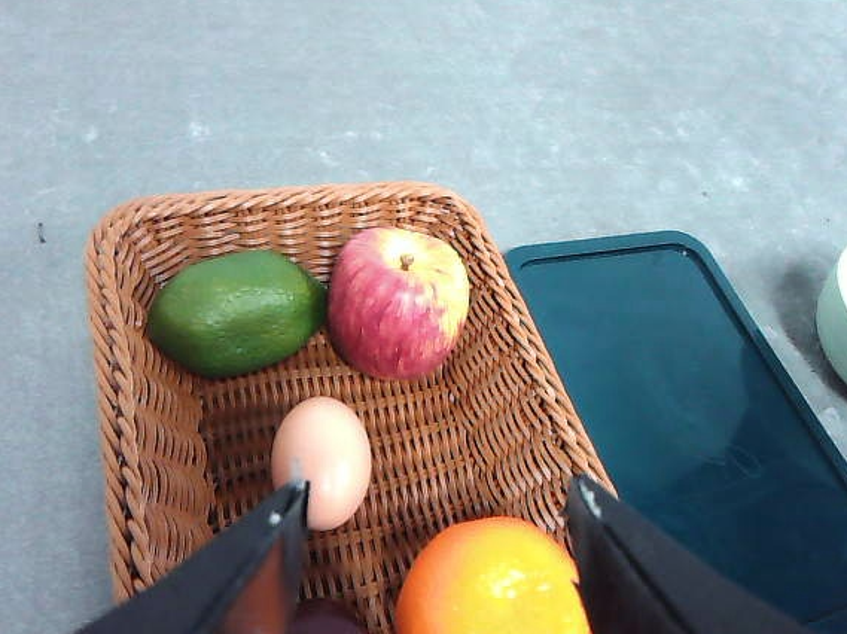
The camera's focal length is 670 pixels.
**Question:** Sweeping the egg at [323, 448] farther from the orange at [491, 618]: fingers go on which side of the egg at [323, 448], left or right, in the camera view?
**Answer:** right

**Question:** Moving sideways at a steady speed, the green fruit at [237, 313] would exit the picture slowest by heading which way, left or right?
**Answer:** right

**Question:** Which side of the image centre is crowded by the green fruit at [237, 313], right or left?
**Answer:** left

